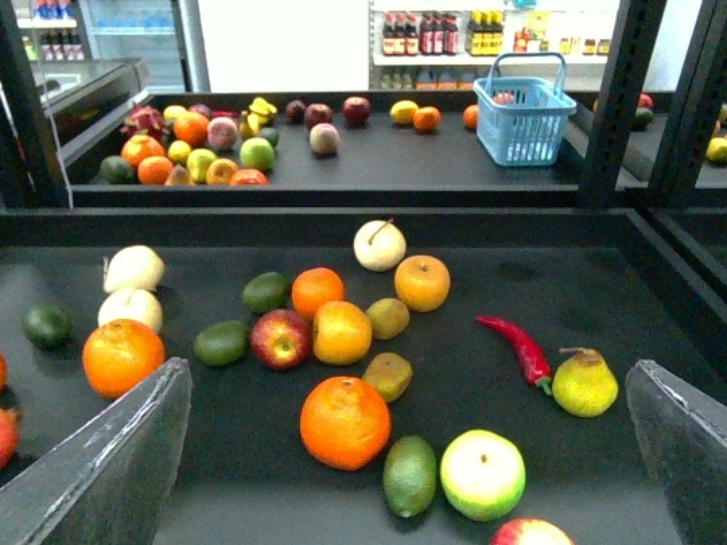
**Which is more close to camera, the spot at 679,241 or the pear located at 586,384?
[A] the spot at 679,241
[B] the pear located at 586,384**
B

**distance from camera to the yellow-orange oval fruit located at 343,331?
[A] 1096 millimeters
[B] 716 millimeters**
B

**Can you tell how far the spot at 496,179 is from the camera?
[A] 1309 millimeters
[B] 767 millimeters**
A

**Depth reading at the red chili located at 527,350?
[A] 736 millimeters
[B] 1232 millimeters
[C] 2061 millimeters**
A

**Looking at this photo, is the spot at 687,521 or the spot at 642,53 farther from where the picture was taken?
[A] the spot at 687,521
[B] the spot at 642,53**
B

